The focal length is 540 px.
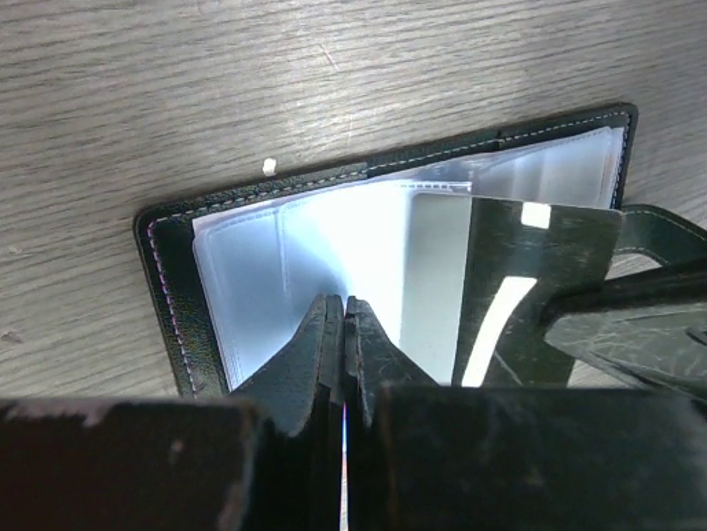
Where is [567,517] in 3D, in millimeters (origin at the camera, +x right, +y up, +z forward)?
(12, -14, 30)

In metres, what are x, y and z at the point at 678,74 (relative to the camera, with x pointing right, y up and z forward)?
(0.110, 0.065, 0.179)

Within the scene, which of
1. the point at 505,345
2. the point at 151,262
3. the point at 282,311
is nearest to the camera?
the point at 151,262

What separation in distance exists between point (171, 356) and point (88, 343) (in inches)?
0.79

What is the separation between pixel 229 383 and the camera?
152 mm

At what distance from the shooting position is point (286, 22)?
0.12 m

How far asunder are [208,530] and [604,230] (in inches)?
5.81

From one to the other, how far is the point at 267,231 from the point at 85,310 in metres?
0.05

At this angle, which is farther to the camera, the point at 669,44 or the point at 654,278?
the point at 669,44

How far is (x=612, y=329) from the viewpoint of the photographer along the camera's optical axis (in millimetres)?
146

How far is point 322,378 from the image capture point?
0.09 metres

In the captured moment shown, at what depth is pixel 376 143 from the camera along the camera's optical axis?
5.51 inches

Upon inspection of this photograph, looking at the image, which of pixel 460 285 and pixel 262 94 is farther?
pixel 460 285

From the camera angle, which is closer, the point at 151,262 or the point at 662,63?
the point at 151,262

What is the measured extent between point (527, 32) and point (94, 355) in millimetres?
141

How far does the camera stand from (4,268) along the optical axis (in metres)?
0.11

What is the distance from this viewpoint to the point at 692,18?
0.17 m

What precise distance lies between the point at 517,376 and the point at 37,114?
15.0 cm

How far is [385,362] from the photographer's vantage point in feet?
0.31

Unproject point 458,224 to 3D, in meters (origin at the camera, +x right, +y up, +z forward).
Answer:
(0.030, 0.012, 0.153)

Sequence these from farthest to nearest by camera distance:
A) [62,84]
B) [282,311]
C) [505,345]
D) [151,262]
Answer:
[505,345] → [282,311] → [151,262] → [62,84]

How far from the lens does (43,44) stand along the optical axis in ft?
0.32
